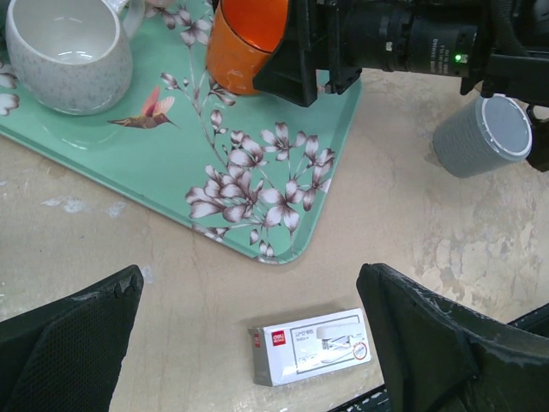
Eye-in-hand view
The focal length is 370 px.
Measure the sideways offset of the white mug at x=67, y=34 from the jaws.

Compared with the fingertips, the white mug at x=67, y=34 sits off to the side by 17.8 centimeters to the left.

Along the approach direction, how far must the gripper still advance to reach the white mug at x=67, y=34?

Along where the gripper points, the separation between its tips and the white mug at x=67, y=34 is 24.9 centimeters.

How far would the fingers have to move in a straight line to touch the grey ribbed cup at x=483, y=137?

From the end effector fingertips to the grey ribbed cup at x=483, y=137 it is 42.8 centimeters.

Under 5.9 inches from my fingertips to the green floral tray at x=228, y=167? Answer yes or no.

No

